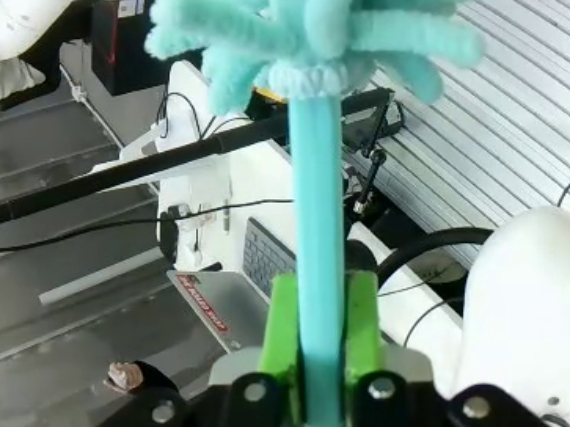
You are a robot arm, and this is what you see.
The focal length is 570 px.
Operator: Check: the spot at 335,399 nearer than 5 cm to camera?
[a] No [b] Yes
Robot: [a] No
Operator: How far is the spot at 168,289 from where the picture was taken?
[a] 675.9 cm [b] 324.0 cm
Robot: [b] 324.0 cm
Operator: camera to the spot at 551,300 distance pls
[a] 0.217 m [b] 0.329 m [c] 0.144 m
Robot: [b] 0.329 m
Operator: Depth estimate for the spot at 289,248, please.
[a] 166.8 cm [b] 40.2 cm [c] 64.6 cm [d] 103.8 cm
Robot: [d] 103.8 cm
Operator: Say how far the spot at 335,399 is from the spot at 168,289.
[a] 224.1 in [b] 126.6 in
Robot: [b] 126.6 in
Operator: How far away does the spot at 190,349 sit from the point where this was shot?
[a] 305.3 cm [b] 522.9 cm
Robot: [a] 305.3 cm
